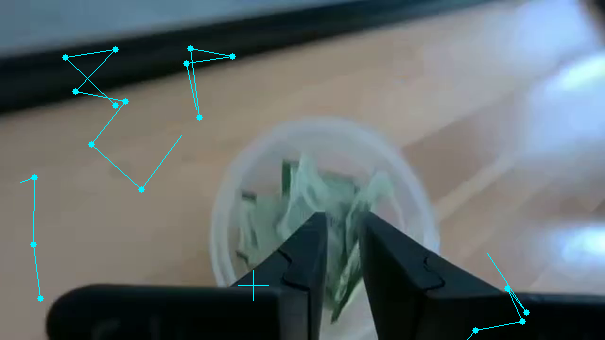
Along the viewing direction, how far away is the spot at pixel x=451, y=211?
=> 23.5 cm
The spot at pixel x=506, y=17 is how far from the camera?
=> 36.0 cm
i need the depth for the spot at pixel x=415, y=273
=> 6.3 cm
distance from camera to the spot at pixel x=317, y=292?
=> 7.3 cm
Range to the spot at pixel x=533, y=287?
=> 24.2 cm
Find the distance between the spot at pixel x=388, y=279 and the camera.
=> 7.3 cm
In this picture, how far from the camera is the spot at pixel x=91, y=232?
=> 14.5 cm
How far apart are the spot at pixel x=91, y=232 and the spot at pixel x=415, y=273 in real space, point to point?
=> 15.0 cm
